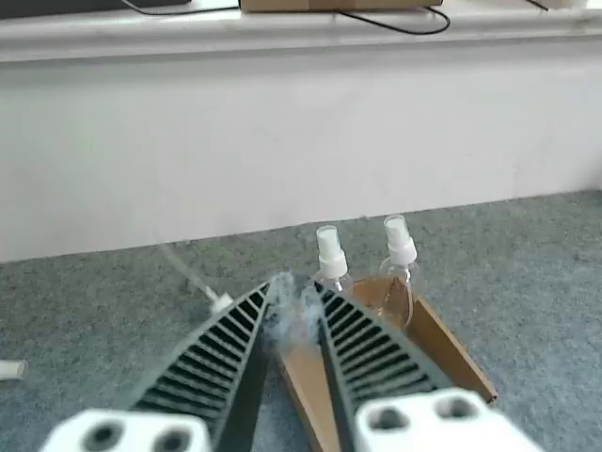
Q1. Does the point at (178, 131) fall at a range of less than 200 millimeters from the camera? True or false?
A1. false

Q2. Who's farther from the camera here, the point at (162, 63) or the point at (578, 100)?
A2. the point at (578, 100)

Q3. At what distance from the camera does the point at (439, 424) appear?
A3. 73 millimeters

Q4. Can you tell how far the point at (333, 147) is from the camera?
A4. 512 millimeters

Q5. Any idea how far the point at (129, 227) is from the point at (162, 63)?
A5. 202 millimeters

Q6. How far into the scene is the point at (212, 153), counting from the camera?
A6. 484 millimeters

